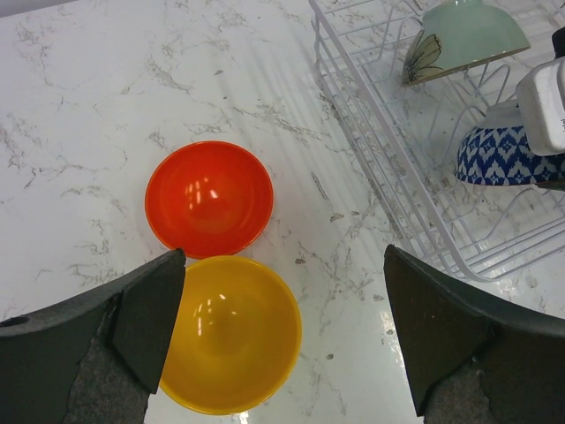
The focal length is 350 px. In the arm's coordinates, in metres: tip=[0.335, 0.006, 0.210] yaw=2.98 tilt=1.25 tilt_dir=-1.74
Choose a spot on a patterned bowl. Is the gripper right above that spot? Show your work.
Patterned bowl: pixel (495, 156)
Going straight down, the gripper lands at: (281, 297)
Offset right in the picture ≈ 0.180 m
Offset up in the picture ≈ 0.110 m
Picture right, in the arm's axes = (cos(yaw), sin(yaw)) = (cos(2.98), sin(2.98)) = (-0.987, 0.161)
Picture up, in the arm's axes = (-sin(yaw), cos(yaw)) = (-0.161, -0.987)
Move = offset right * picture right + offset up * picture up = 0.180 * (-0.987, 0.161) + 0.110 * (-0.161, -0.987) = (-0.195, -0.080) m
New position = tip + move = (0.335, 0.006) + (-0.195, -0.080) = (0.140, -0.074) m
Length of the move = sqrt((-0.195)^2 + (-0.080)^2) = 0.211 m
Lined up (within 0.02 m)? 0.211 >= 0.02, so no
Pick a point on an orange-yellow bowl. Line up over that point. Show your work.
Orange-yellow bowl: pixel (234, 348)
Going straight down, the gripper lands at: (281, 297)
Offset right in the picture ≈ -0.038 m
Offset up in the picture ≈ -0.039 m
Picture right, in the arm's axes = (cos(yaw), sin(yaw)) = (cos(2.98), sin(2.98)) = (-0.987, 0.161)
Picture up, in the arm's axes = (-sin(yaw), cos(yaw)) = (-0.161, -0.987)
Move = offset right * picture right + offset up * picture up = -0.038 * (-0.987, 0.161) + (-0.039) * (-0.161, -0.987) = (0.044, 0.032) m
New position = tip + move = (0.335, 0.006) + (0.044, 0.032) = (0.379, 0.038) m
Length of the move = sqrt(0.044^2 + 0.032^2) = 0.054 m
Lined up already (within 0.02 m)? 0.054 >= 0.02, so no
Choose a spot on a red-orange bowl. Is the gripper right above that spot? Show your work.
Red-orange bowl: pixel (208, 194)
Going straight down, the gripper lands at: (281, 297)
Offset right in the picture ≈ -0.071 m
Offset up in the picture ≈ 0.102 m
Picture right, in the arm's axes = (cos(yaw), sin(yaw)) = (cos(2.98), sin(2.98)) = (-0.987, 0.161)
Picture up, in the arm's axes = (-sin(yaw), cos(yaw)) = (-0.161, -0.987)
Move = offset right * picture right + offset up * picture up = -0.071 * (-0.987, 0.161) + 0.102 * (-0.161, -0.987) = (0.054, -0.112) m
New position = tip + move = (0.335, 0.006) + (0.054, -0.112) = (0.389, -0.106) m
Length of the move = sqrt(0.054^2 + (-0.112)^2) = 0.124 m
Lined up (within 0.02 m)? 0.124 >= 0.02, so no
